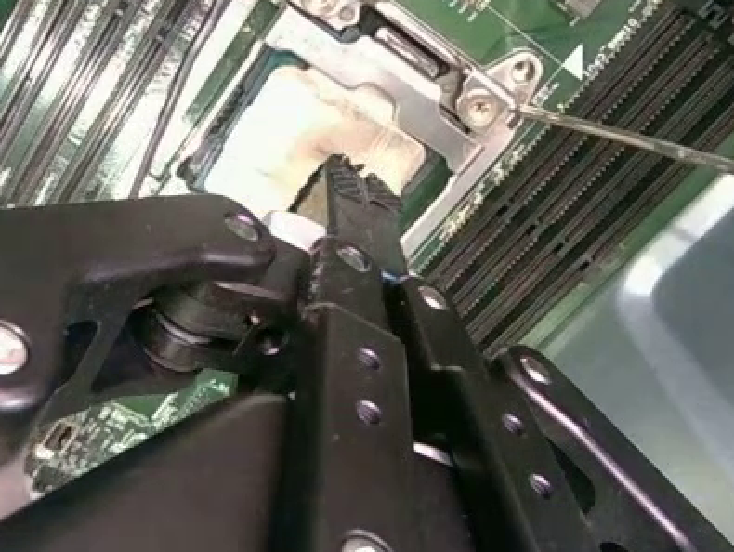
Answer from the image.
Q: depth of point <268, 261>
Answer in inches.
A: About 4 inches
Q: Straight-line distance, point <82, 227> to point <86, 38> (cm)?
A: About 9 centimetres
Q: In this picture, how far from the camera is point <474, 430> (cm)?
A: About 9 centimetres
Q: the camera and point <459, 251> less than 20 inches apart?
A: Yes
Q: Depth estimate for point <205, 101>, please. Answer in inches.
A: About 7 inches
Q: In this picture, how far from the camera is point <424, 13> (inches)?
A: About 7 inches
